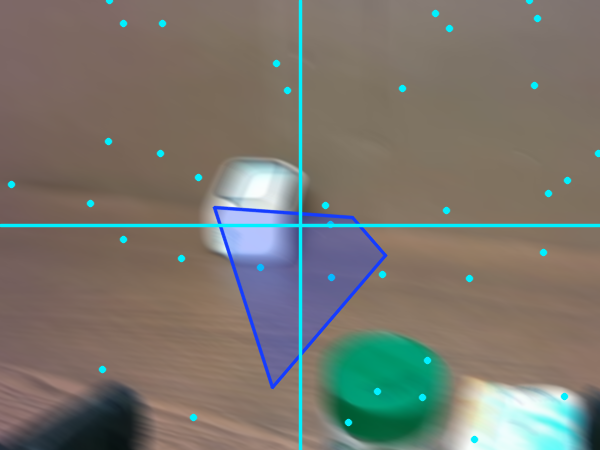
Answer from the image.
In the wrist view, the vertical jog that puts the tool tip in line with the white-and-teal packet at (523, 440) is 132mm down.
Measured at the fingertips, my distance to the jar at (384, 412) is 150mm.
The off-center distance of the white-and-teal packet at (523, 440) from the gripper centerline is 86mm right.
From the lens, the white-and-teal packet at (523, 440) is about 250mm away.
